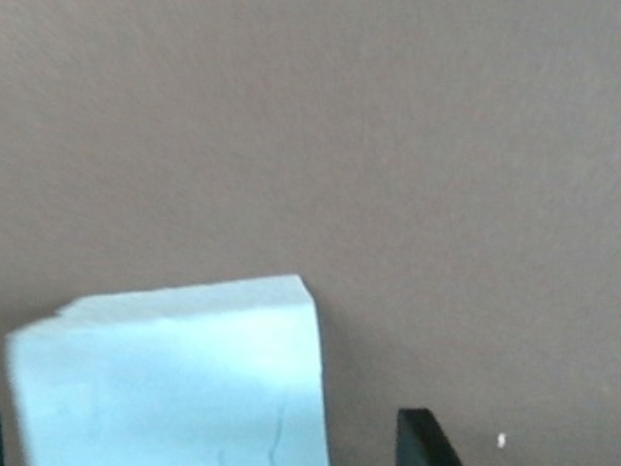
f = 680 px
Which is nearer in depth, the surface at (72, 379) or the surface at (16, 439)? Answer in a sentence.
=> When the surface at (72, 379) and the surface at (16, 439) are compared by distance to the camera, the closer is the surface at (72, 379).
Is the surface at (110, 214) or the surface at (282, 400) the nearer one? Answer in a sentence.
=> Between the surface at (110, 214) and the surface at (282, 400), the one more in the foreground is the surface at (282, 400).
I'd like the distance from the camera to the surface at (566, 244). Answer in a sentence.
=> Along the camera's viewing axis, the surface at (566, 244) is 7.7 in out.
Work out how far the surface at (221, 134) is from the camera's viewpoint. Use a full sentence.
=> The distance between the camera and the surface at (221, 134) comes out to 7.2 in.
